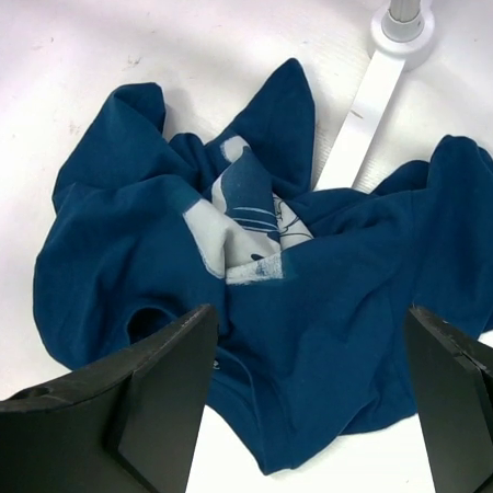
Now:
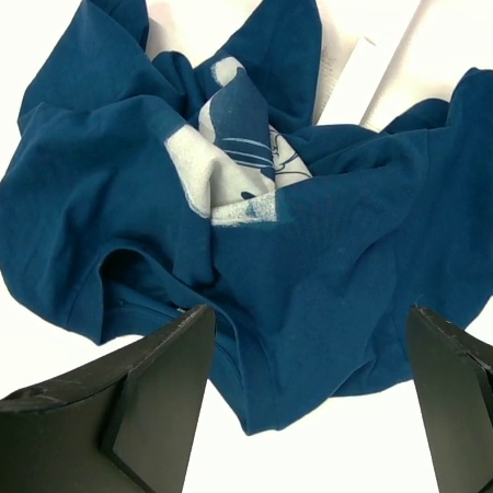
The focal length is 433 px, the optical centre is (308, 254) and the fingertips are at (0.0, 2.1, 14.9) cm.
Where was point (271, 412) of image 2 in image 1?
[285, 452]
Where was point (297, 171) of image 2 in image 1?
[299, 232]
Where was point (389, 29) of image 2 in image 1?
[373, 103]
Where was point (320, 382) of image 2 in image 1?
[329, 421]
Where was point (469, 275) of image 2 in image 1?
[459, 316]
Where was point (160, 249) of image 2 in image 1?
[180, 306]
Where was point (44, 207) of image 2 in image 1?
[77, 274]
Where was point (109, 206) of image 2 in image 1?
[134, 269]
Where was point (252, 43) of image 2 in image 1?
[255, 122]
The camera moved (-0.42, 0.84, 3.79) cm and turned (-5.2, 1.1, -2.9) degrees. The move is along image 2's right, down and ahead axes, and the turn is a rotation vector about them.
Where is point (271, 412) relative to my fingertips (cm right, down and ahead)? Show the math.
In image 1: (285, 452)
Lens distortion: small
Corrected for the turn = (285, 452) rotated by (5.2, -1.1, 2.9) degrees = (269, 405)
Shift in y = 405 − 412 = -7 px, too small to triangulate
Depth by eye ≈ 30.6 cm
Right of the camera = (x − centre x) × depth / focal length = (271 − 308) × 30.6 / 433 = -2.6 cm
Down from the camera = (y − centre y) × depth / focal length = (412 − 254) × 30.6 / 433 = 11.2 cm
Offset = (right, down, depth) − fingertips = (-2.6, 11.2, 30.6) − (0.0, 2.1, 14.9) = (-2.6, 9.1, 15.7) cm
Between the fingers? no
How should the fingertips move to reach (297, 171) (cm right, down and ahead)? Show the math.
In image 1: (299, 232)
Lens distortion: small
Corrected for the turn = (299, 232) rotated by (5.2, -1.1, 2.9) degrees = (293, 192)
Shift in y = 192 − 171 = 21 px
Pixels from centre = 192 − 254 = -62 px
Depth = (focal length × move down − pixels from centre × move ahead) / shift = (433 × 0.84 − (-62) × 3.79) / 21 = (363.72 − (-234.98)) / 21 = 598.7 / 21 = 28.5 cm
Right of the camera = (x − centre x) × depth / focal length = (297 − 308) × 28.5 / 433 = -0.7 cm
Down from the camera = (y − centre y) × depth / focal length = (171 − 254) × 28.5 / 433 = -5.5 cm
Offset = (right, down, depth) − fingertips = (-0.7, -5.5, 28.5) − (0.0, 2.1, 14.9) = (-0.7, -7.6, 13.6) cm
Between the fingers? no
